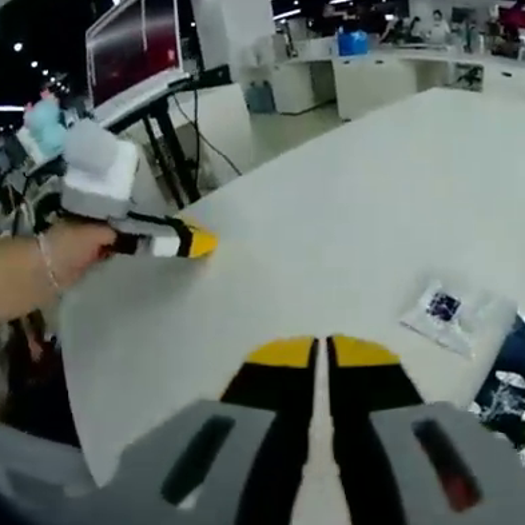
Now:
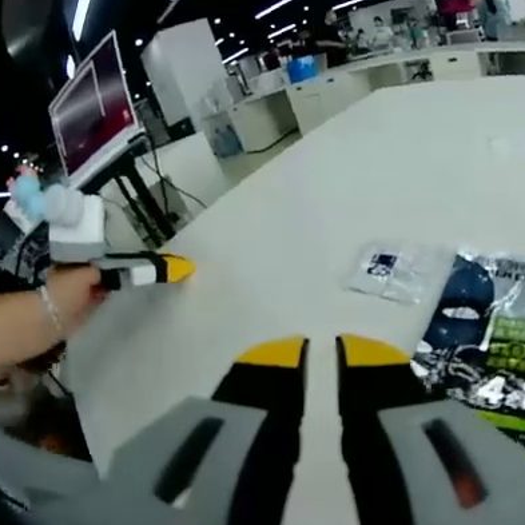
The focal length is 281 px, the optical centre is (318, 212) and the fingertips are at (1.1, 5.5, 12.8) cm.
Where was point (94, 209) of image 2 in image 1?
[126, 161]
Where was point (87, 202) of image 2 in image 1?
[120, 152]
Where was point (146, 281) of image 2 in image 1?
[166, 253]
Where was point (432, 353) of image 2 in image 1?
[479, 414]
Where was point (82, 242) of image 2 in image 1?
[103, 195]
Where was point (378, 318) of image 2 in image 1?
[432, 365]
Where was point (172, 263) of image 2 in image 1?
[198, 237]
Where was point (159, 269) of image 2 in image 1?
[183, 242]
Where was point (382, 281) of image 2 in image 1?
[441, 325]
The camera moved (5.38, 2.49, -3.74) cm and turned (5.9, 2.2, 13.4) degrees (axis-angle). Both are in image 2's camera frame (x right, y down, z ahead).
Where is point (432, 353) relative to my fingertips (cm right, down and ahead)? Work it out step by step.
Match in image 1: (479, 414)
Lens distortion: too large to triangulate
Estimated depth: about 14.7 cm
Right of the camera: about 7.0 cm
Down from the camera: about 8.7 cm
From the fingertips = (right, down, depth) - fingertips = (7.0, 8.7, 14.7) - (1.1, 5.5, 12.8) = (5.9, 3.2, 1.9) cm
Between the fingers? no
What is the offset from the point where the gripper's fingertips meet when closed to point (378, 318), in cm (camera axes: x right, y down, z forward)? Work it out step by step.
Match in image 1: (432, 365)
Lens distortion: too large to triangulate
Estimated depth: about 18.8 cm
Right of the camera: about 4.3 cm
Down from the camera: about 7.6 cm
From the fingertips = (right, down, depth) - fingertips = (4.3, 7.6, 18.8) - (1.1, 5.5, 12.8) = (3.2, 2.1, 6.0) cm
Between the fingers? no
